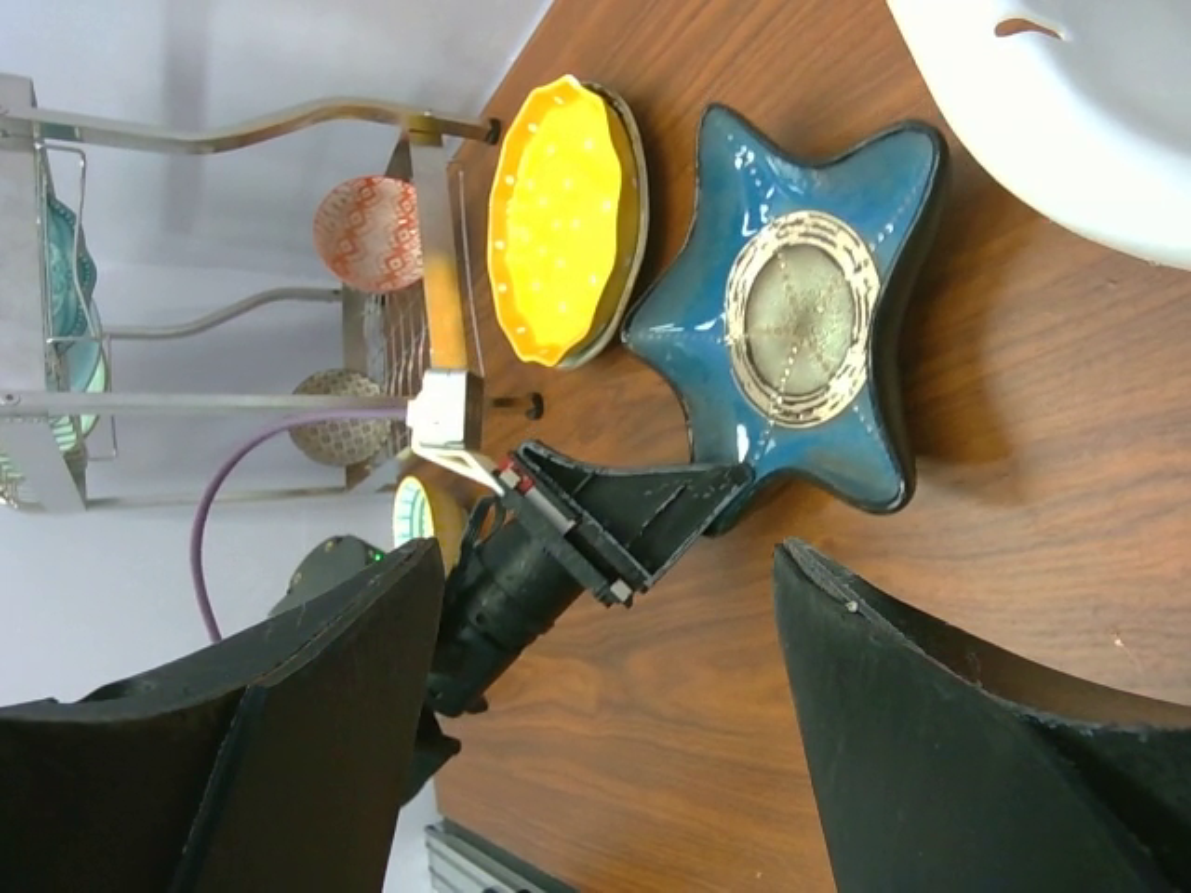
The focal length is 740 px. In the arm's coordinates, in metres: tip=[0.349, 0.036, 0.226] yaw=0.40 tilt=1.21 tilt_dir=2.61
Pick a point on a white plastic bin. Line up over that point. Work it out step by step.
White plastic bin: pixel (1061, 131)
Spot straight below the gripper: (1102, 499)
Gap right in the image ≈ 0.058 m, ignoring height (the point only appears left of the landing spot because of the viewpoint)
Gap up in the image ≈ 0.078 m
Image right, in the arm's axes = (cos(yaw), sin(yaw)) = (cos(0.40), sin(0.40)) = (0.921, 0.389)
Image up, in the arm's axes = (-sin(yaw), cos(yaw)) = (-0.389, 0.921)
Move = gap right × image right + gap up × image up = 0.058 × (0.921, 0.389) + 0.078 × (-0.389, 0.921) = (0.023, 0.094) m
Goal = tip + move = (0.349, 0.036) + (0.023, 0.094) = (0.372, 0.130) m
Distance to move = √(0.023² + 0.094²) = 0.097 m
Lined up to begin with (within 0.02 m)? 0.097 ≥ 0.02, so no
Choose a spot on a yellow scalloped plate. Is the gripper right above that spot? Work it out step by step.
Yellow scalloped plate: pixel (559, 220)
Spot straight below the gripper: (1102, 499)
Gap right in the image ≈ -0.343 m
Gap up in the image ≈ 0.180 m
Image right, in the arm's axes = (cos(yaw), sin(yaw)) = (cos(0.40), sin(0.40)) = (0.921, 0.389)
Image up, in the arm's axes = (-sin(yaw), cos(yaw)) = (-0.389, 0.921)
Move = gap right × image right + gap up × image up = -0.343 × (0.921, 0.389) + 0.180 × (-0.389, 0.921) = (-0.386, 0.032) m
Goal = tip + move = (0.349, 0.036) + (-0.386, 0.032) = (-0.037, 0.068) m
Distance to move = √((-0.386)² + 0.032²) = 0.387 m
Lined up (within 0.02 m)? 0.387 ≥ 0.02, so no
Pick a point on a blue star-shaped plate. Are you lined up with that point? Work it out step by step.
Blue star-shaped plate: pixel (804, 317)
Spot straight below the gripper: (1102, 499)
Gap right in the image ≈ -0.108 m
Gap up in the image ≈ 0.077 m
Image right, in the arm's axes = (cos(yaw), sin(yaw)) = (cos(0.40), sin(0.40)) = (0.921, 0.389)
Image up, in the arm's axes = (-sin(yaw), cos(yaw)) = (-0.389, 0.921)
Move = gap right × image right + gap up × image up = -0.108 × (0.921, 0.389) + 0.077 × (-0.389, 0.921) = (-0.129, 0.029) m
Goal = tip + move = (0.349, 0.036) + (-0.129, 0.029) = (0.220, 0.065) m
Distance to move = √((-0.129)² + 0.029²) = 0.132 m
Lined up (within 0.02 m)? 0.132 ≥ 0.02, so no
